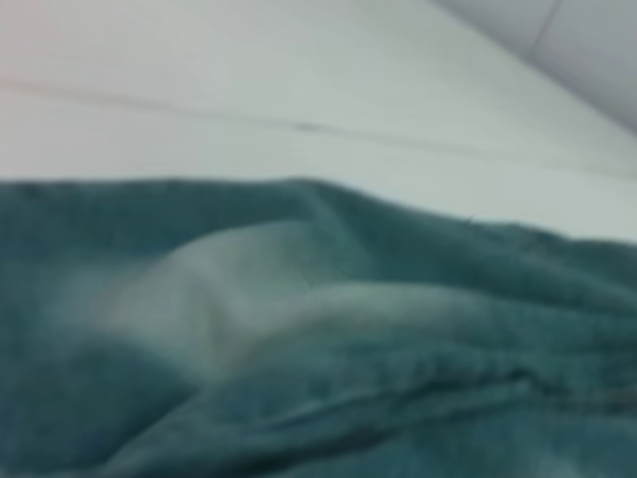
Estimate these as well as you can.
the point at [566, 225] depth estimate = 697 mm
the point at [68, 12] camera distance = 657 mm
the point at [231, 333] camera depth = 374 mm
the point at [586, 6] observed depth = 1126 mm
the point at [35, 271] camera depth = 380 mm
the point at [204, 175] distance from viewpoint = 525 mm
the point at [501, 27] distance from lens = 1189 mm
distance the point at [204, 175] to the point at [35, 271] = 155 mm
